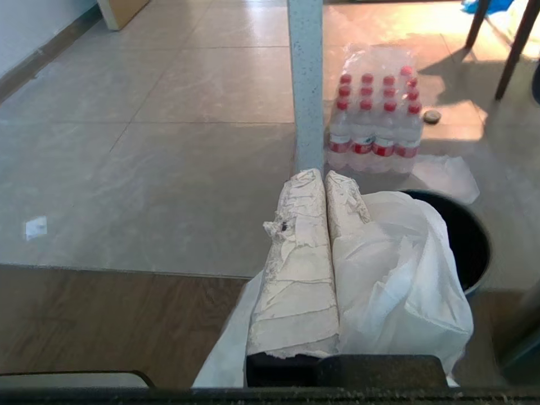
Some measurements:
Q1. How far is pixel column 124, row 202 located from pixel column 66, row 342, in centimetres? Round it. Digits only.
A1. 41

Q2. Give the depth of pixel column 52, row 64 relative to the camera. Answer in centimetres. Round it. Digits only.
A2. 176

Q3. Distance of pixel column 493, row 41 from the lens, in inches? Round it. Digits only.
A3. 63

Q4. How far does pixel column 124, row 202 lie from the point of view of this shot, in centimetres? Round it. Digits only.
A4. 108

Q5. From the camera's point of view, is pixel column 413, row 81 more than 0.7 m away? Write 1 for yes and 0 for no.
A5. 1

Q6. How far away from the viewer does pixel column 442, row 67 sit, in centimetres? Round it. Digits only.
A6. 148

